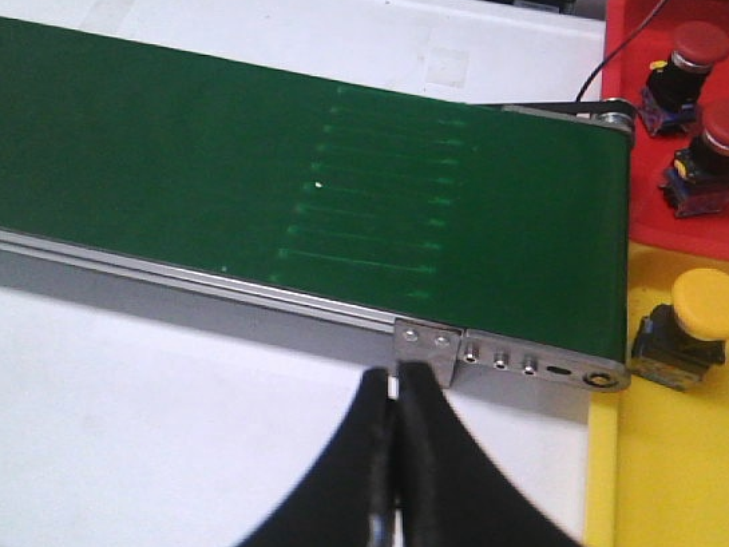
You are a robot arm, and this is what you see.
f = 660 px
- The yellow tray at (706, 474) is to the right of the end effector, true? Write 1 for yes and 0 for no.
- 1
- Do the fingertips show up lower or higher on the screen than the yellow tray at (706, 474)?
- Higher.
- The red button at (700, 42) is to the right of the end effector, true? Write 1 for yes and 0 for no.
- 1
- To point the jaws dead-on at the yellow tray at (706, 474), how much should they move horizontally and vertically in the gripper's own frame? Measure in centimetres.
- Right 16.0 cm, down 16.7 cm.
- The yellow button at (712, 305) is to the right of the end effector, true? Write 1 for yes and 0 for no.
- 1
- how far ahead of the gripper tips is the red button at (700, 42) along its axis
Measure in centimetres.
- Around 34.2 cm.
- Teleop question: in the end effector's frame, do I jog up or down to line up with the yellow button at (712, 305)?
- Down.
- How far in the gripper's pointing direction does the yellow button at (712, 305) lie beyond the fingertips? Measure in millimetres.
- Around 187 mm.
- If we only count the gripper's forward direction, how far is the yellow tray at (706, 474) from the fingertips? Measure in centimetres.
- Around 18.5 cm.
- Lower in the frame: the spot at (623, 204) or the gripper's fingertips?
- The gripper's fingertips.
